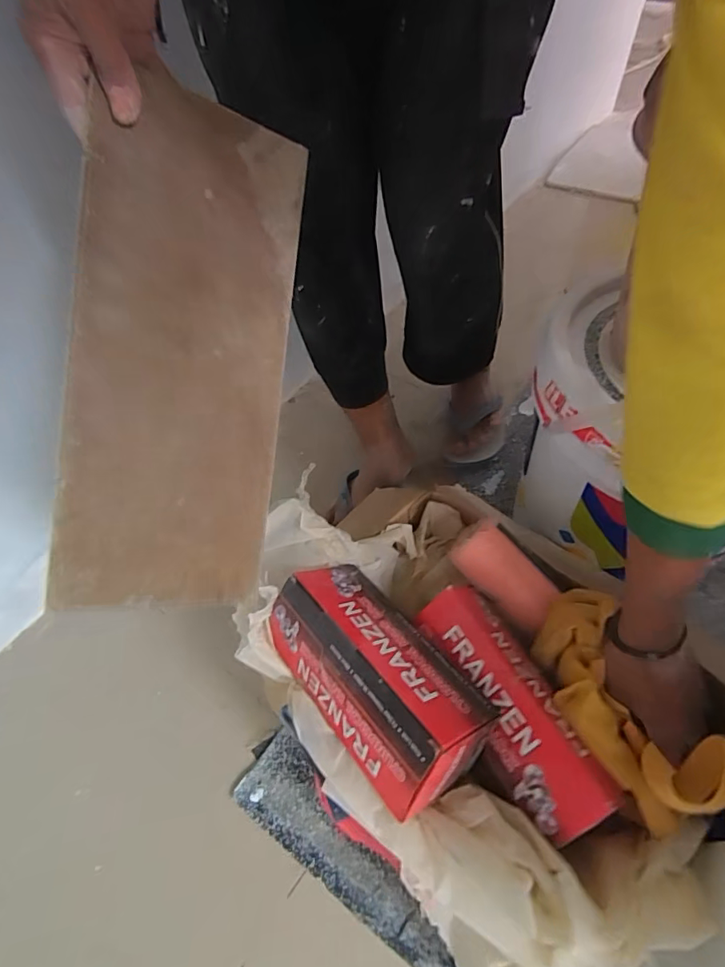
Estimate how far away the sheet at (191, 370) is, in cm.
35.3
